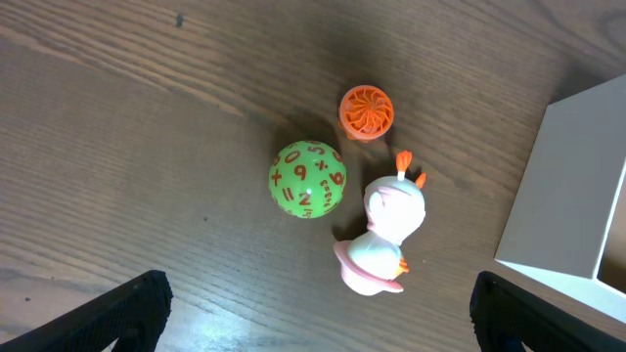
In this wrist-cam shot, is the small orange round toy located at [366, 108] on the left or the right side of the fingers?

right

How far ahead along the tool axis is the green ball-like toy located at [307, 170] from the TCP? No need to be exact.

6 in

would 6 in of forward travel leave the gripper short of the small orange round toy located at [366, 108]
Return a boolean.

true

